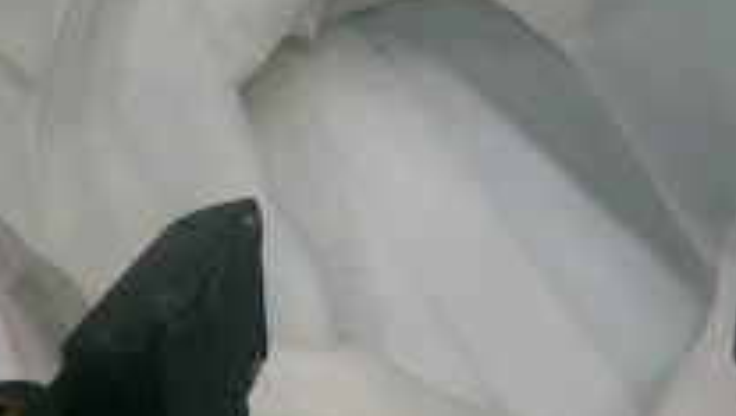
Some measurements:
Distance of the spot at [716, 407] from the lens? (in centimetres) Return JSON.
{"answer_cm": 18.9}
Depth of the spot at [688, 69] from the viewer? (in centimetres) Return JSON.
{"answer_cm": 24.1}
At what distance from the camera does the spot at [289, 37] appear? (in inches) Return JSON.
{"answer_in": 12.9}
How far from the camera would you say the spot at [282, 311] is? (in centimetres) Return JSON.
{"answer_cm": 22.4}
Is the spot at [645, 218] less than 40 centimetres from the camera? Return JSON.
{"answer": true}
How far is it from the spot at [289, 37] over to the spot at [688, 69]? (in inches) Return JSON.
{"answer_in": 6.4}
